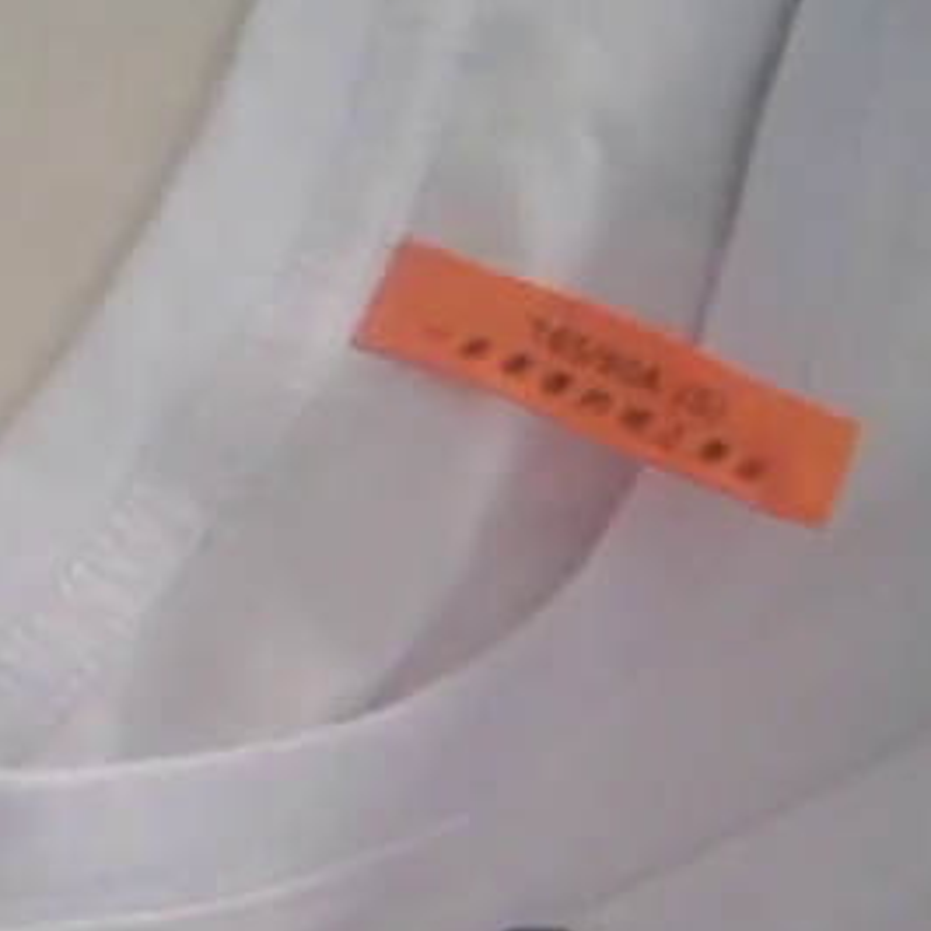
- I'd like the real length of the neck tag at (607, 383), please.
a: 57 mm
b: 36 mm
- a: 57 mm
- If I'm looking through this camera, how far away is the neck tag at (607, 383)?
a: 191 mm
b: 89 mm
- a: 191 mm
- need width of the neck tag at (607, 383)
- 13 mm
